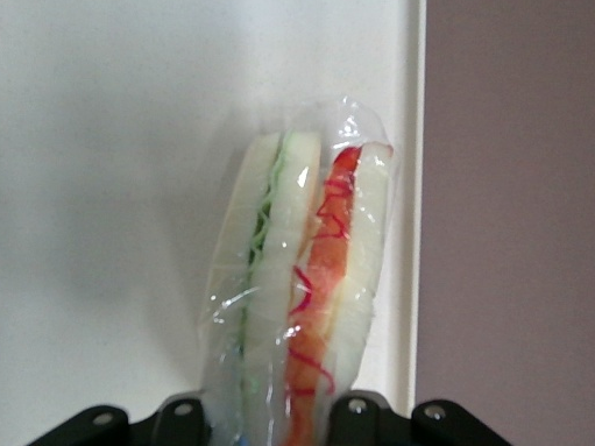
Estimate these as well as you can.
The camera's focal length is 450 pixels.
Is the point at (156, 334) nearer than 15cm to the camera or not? no
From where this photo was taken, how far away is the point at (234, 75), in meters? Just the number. 0.202
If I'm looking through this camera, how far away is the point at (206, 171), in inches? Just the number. 8.0
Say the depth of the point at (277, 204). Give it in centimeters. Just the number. 14.1
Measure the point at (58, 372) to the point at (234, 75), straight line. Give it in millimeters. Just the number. 151
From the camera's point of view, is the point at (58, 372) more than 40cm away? no
